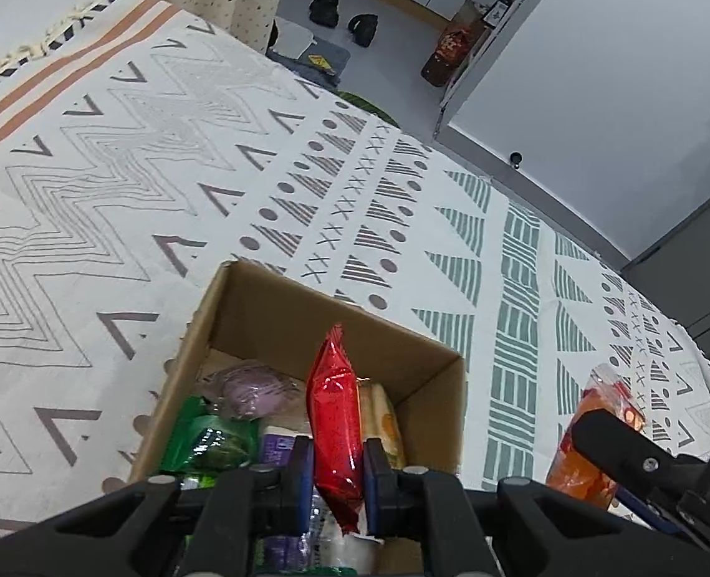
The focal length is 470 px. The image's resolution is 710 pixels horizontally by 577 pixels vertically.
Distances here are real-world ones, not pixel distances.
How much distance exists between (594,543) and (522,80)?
1.492 meters

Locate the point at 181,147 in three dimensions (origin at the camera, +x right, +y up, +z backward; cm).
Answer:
(-16.8, 14.1, -41.8)

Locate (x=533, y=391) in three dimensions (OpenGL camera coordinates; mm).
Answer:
(176, -98, -425)

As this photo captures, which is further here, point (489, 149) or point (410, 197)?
point (489, 149)

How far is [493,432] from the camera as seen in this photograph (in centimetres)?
37.9

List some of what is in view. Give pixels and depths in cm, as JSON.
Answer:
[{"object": "red packet", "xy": [336, 402], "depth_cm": 14.6}, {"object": "open cardboard box", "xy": [282, 309], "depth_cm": 26.3}, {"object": "yellow-orange packet", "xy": [385, 421], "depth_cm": 26.1}, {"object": "patterned bedspread", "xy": [33, 222], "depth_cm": 30.5}, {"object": "green packet", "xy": [204, 443], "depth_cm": 22.9}]

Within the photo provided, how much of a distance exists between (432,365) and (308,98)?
40.7 cm

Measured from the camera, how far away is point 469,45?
1.609 m

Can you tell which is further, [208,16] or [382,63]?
[382,63]

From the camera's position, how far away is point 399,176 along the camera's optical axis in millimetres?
524

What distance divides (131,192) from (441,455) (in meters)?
0.320

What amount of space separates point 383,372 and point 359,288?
12.6 cm

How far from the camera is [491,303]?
18.63 inches

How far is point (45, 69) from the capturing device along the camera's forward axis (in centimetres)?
39.9

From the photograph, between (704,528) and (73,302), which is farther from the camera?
(73,302)

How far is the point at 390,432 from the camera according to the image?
0.255 m

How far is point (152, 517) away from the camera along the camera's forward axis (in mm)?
73

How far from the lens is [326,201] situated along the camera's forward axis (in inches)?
18.01
